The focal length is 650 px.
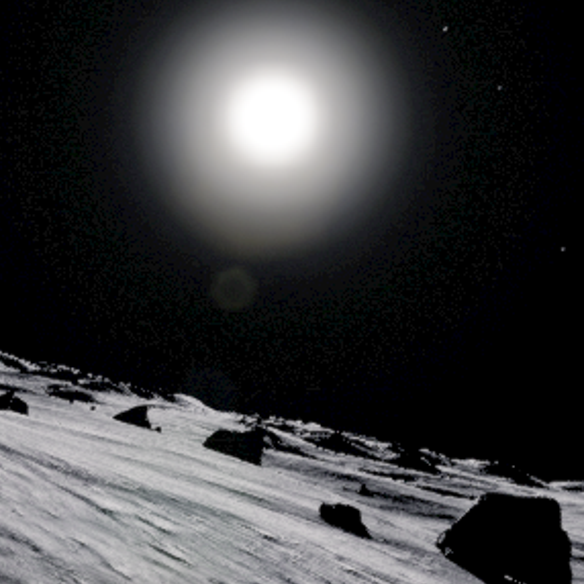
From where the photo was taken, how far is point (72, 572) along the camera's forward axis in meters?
11.5

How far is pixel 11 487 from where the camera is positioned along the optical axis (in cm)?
1571

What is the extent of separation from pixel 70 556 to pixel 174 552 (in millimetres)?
4281

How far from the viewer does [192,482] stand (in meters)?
37.8

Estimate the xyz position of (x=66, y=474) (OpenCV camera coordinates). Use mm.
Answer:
(-7765, 6390, 21093)

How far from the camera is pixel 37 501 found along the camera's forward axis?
50.7ft

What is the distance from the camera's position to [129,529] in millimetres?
16521

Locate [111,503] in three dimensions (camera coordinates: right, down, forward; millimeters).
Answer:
(-5588, 6596, 18975)

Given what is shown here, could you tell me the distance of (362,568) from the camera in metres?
27.0

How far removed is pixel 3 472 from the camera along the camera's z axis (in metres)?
16.8

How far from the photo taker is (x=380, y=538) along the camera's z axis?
43213mm

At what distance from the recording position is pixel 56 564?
11.6 m

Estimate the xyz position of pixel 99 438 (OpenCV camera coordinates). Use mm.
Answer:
(-17607, 13595, 56302)
